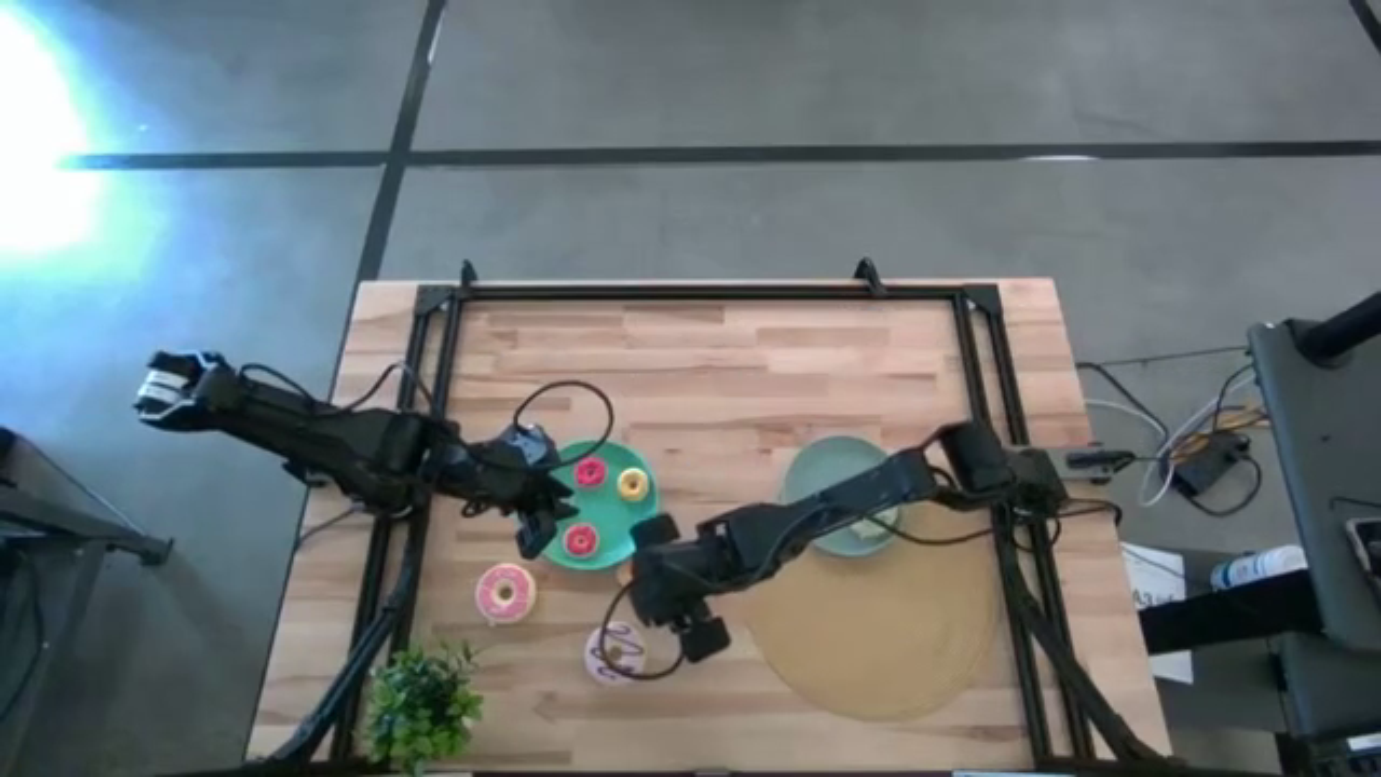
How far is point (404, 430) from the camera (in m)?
0.737
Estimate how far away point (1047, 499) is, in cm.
88.5
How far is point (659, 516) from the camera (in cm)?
89.5
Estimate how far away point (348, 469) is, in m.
0.884
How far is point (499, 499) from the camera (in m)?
0.819
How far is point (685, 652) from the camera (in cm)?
84.3
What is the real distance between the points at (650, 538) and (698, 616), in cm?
11.3
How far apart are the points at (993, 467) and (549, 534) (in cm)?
48.8
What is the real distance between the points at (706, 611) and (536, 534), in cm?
24.7
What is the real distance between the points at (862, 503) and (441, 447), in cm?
45.3
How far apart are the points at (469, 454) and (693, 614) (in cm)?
34.9
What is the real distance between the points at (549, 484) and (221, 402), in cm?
37.4
